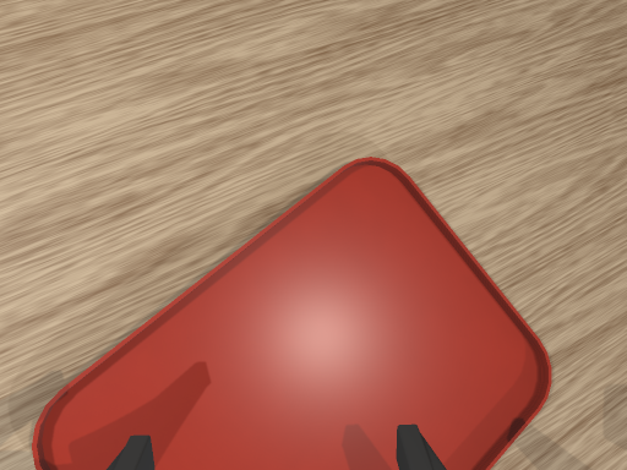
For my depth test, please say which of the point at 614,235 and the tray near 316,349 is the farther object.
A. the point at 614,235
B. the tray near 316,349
A.
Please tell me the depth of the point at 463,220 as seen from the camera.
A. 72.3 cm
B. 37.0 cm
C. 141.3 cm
B.
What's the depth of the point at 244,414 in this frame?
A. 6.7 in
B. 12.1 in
B.
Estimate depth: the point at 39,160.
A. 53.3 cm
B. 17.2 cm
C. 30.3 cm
C.
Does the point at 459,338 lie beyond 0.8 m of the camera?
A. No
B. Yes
A.
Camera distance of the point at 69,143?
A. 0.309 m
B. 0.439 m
A.
